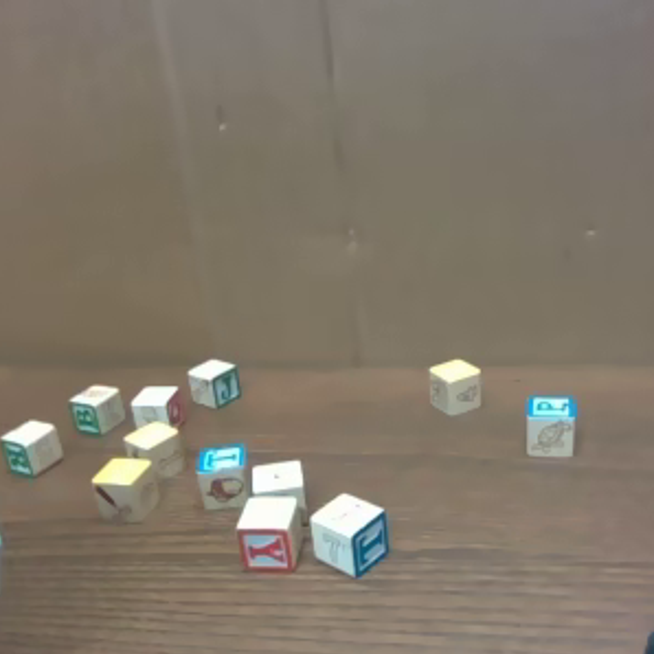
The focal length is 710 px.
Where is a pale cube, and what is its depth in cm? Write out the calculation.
Location: (350, 519)
Endpoints: (350, 494), (350, 573)
Span in pixels = 573 − 494 = 79 px
Real span ≈ 4.4 cm
Distance = focal length × real span ÷ span in pixels = 710 × 4.4 ÷ 79 = 39.5 cm
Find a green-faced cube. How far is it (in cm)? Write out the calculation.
Location: (97, 407)
Endpoints: (72, 418), (122, 401)
Span in pixels = √((122 − 72)² + (418 − 401)²) = 53 px
Real span ≈ 4.3 cm
Distance = focal length × real span ÷ span in pixels = 710 × 4.3 ÷ 53 = 57.6 cm
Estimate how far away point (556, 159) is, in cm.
53.4
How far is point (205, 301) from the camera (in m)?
0.678
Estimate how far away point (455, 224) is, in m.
0.577
